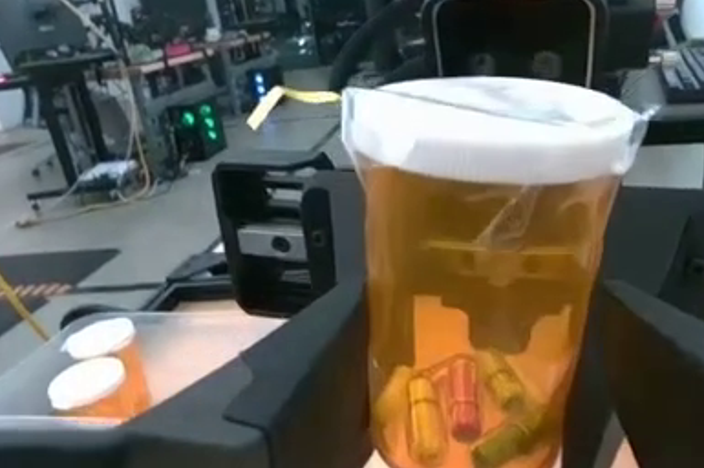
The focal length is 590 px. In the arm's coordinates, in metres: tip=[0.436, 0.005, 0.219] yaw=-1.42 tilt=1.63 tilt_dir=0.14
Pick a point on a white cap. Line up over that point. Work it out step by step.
White cap: at (507, 130)
Spot straight below the gripper: (487, 309)
Error right in the image ≈ 0.005 m
Error up in the image ≈ -0.023 m, after correcting for the viewing angle (in raw pixels, the point is above the landing spot)
Image right, in the arm's axes = (cos(yaw), sin(yaw)) = (cos(-1.42), sin(-1.42)) = (0.150, -0.989)
Image up, in the arm's axes = (-sin(yaw), cos(yaw)) = (0.989, 0.150)
Move = error right × image right + error up × image up = 0.005 × (0.150, -0.989) + (-0.023) × (0.989, 0.150) = (-0.022, -0.008) m
Goal = tip + move = (0.436, 0.005) + (-0.022, -0.008) = (0.414, -0.003) m
Distance to move = √((-0.022)² + (-0.008)²) = 0.023 m
Lined up already (within 0.02 m)? 0.023 ≥ 0.02, so no
